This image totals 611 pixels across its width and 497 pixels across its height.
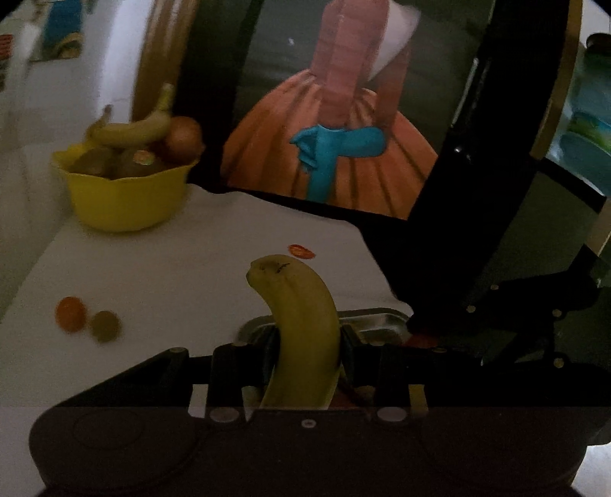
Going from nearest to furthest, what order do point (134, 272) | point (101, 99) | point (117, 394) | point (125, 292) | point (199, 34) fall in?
point (117, 394)
point (125, 292)
point (134, 272)
point (101, 99)
point (199, 34)

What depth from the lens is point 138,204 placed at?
28.7 cm

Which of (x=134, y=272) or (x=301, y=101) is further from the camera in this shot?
(x=301, y=101)

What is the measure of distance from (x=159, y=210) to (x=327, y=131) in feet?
1.615

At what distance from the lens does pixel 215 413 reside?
0.198 feet

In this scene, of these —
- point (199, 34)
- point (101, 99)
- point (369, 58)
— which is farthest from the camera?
point (369, 58)

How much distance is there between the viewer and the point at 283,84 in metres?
0.571

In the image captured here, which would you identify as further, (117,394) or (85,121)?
(85,121)

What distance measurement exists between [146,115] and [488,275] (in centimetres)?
88.3

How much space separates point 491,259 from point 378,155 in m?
0.432

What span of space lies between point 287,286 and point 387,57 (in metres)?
0.690

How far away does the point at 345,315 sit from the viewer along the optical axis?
0.998ft

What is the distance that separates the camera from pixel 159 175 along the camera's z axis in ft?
0.889

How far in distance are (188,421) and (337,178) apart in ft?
2.484

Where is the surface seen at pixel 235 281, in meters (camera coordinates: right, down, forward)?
(-0.084, 0.020, 0.325)

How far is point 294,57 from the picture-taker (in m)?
0.531

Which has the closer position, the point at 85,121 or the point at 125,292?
the point at 125,292

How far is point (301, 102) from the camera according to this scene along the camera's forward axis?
60.6cm

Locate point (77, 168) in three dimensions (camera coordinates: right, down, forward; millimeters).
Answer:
(-265, -109, 235)

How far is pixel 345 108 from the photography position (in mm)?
633

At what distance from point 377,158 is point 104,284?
27.90 inches

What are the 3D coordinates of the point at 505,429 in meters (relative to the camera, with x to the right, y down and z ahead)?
(0.043, 0.036, 0.044)

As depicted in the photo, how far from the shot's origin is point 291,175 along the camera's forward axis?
0.727 meters
